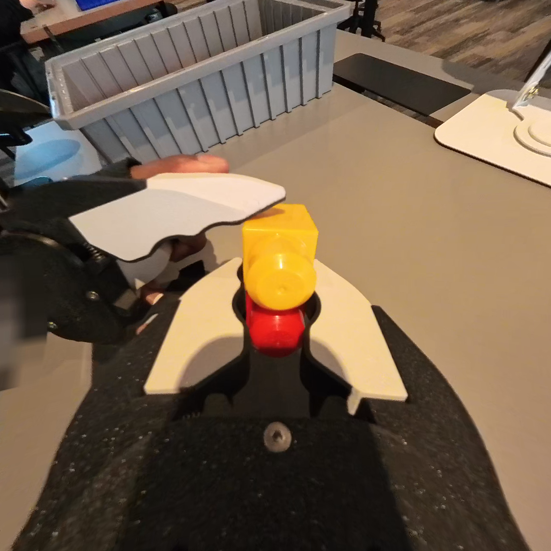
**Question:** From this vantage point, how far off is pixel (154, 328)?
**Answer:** Around 80 mm.

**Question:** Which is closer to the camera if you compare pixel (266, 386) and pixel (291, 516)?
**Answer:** It's pixel (291, 516).

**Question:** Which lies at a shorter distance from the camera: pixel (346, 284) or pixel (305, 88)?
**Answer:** Pixel (346, 284) is closer.

